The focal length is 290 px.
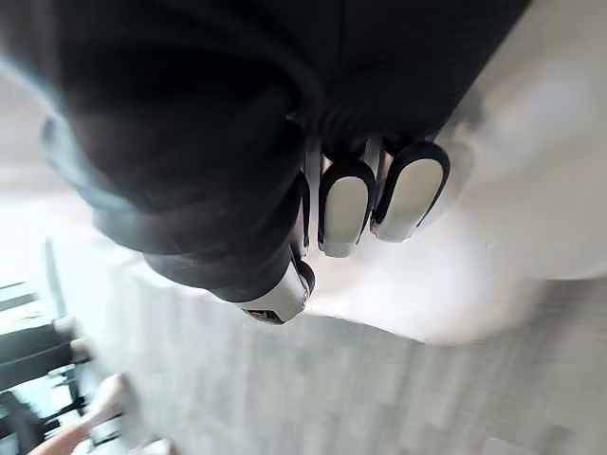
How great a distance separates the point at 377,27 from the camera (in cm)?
6.0

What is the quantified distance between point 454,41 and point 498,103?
6.0cm

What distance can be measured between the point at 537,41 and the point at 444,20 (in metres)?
0.060

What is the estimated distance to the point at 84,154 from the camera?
0.046 m

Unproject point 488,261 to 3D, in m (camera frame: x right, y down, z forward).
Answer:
(0.101, 0.012, 0.150)

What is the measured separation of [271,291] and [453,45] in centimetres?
8.2

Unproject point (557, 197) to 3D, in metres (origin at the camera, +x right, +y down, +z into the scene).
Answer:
(0.116, -0.018, 0.127)

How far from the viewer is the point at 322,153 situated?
80mm

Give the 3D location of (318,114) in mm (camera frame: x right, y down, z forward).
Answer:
(5, -32, 73)

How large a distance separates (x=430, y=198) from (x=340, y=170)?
32 millimetres

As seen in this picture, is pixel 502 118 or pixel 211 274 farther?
pixel 502 118

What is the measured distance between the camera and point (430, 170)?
0.078 m

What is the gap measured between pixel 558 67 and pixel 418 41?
7.5cm

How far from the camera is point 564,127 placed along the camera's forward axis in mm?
112

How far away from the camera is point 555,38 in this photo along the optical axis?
9.5cm

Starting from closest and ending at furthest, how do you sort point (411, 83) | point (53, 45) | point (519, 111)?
point (53, 45), point (411, 83), point (519, 111)

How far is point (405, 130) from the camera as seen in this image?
8.0cm

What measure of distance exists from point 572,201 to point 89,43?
17.4cm

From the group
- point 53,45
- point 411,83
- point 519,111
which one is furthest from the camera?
point 519,111

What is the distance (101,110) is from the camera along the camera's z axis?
1.66 inches

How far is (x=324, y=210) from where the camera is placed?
0.287ft

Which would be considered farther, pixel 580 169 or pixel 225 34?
pixel 580 169

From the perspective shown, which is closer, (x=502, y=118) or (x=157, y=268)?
(x=157, y=268)
